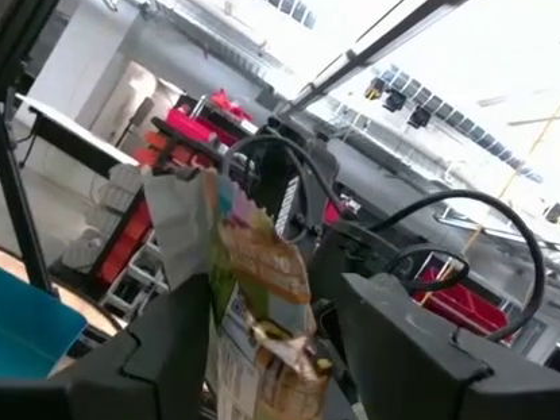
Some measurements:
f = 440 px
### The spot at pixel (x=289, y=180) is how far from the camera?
roughly 1.4 feet

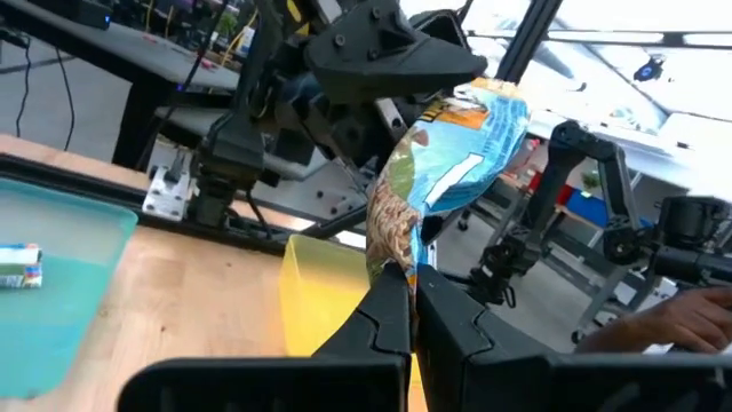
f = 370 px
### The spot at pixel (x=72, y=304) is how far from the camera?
roughly 1.1 feet

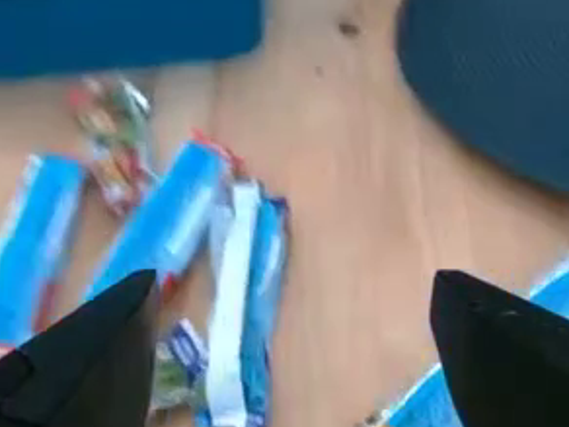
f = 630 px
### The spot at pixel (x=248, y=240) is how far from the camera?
roughly 1.0 feet

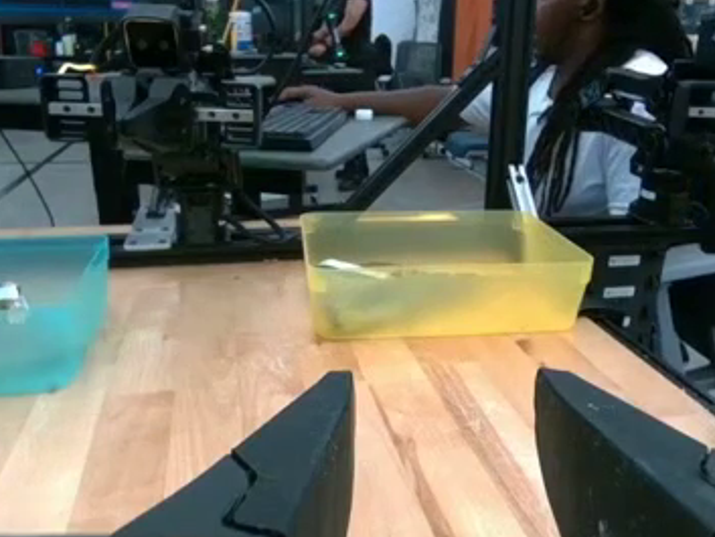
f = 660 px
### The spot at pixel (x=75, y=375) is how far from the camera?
roughly 1.6 feet

